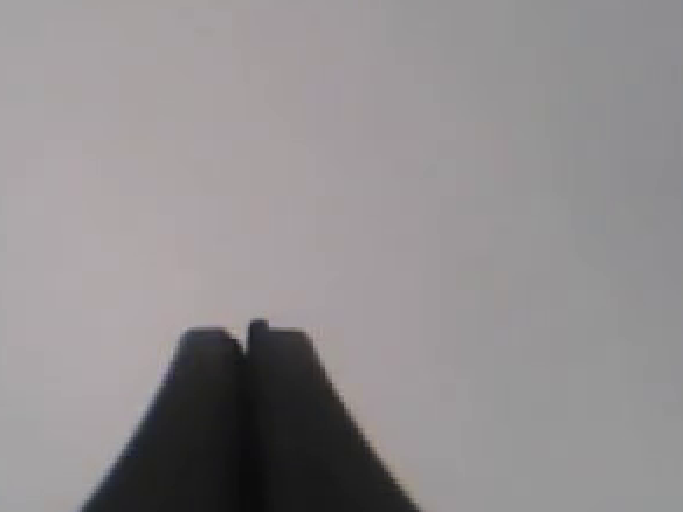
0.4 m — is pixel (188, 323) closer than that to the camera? Yes.
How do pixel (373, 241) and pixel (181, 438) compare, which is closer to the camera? Should be pixel (181, 438).
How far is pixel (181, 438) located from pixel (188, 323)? They're about 0.126 m apart.
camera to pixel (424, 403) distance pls Approximately 0.214 m.
